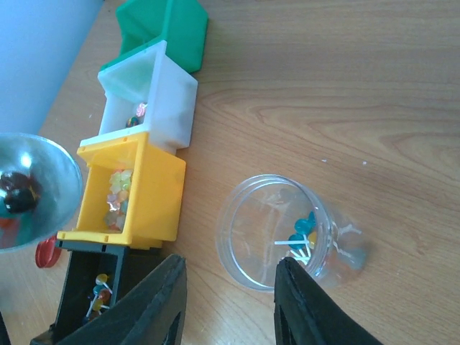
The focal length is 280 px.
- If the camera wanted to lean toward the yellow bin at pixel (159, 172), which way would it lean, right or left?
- Left
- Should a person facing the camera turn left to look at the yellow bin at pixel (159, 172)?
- No
